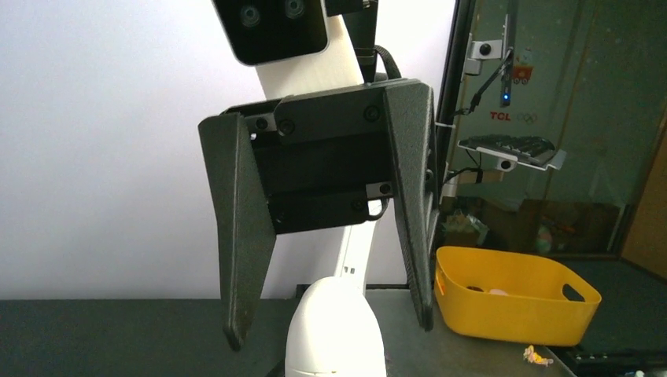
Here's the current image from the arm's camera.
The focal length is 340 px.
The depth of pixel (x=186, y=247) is 0.76 metres.
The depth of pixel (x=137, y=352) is 0.59 metres.
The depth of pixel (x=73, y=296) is 0.76 metres.
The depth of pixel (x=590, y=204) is 3.09 metres.
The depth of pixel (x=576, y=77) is 2.66 metres.
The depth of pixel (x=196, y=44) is 0.65 metres.
